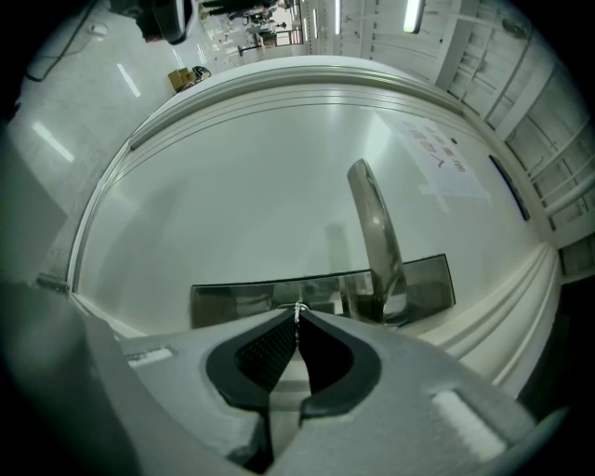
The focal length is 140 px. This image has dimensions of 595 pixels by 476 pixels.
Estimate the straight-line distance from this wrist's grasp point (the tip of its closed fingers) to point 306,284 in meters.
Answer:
0.031

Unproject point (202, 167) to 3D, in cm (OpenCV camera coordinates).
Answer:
(-19.3, -13.7, 23.2)

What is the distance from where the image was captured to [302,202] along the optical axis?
177mm

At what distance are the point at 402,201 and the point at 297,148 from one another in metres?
0.189

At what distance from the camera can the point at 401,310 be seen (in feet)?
0.234

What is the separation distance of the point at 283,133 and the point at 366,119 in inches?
8.05

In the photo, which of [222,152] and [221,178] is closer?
[221,178]

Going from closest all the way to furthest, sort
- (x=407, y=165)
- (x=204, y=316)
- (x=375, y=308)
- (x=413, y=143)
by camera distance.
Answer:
(x=375, y=308), (x=204, y=316), (x=407, y=165), (x=413, y=143)

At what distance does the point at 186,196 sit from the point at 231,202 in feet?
0.356

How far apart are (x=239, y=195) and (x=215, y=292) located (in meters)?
0.134

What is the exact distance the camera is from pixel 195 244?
0.167 meters

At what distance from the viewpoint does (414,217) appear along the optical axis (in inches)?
6.15

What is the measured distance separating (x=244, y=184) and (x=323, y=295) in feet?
0.609

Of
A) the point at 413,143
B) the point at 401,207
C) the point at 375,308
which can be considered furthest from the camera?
the point at 413,143

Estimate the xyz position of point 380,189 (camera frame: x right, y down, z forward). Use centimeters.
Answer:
(11.6, -6.6, 17.6)

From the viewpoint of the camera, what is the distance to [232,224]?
6.83 inches

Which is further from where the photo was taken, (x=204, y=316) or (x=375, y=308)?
(x=204, y=316)

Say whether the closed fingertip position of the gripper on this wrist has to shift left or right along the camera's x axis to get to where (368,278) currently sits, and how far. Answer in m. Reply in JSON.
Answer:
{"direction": "right", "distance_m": 0.078}

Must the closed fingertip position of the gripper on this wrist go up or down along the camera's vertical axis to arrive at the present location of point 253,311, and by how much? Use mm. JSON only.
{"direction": "down", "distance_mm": 22}

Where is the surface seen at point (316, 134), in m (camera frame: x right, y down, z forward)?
(0.035, -0.197, 0.235)

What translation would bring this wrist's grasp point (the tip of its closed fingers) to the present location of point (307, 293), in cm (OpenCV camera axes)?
(1.5, 0.2, 2.3)

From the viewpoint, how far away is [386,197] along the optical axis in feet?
0.559

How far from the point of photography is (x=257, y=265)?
5.91 inches

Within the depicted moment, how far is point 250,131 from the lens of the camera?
0.264m

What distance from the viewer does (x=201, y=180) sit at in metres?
0.216

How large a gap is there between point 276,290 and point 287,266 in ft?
0.092

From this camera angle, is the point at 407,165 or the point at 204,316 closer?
the point at 204,316
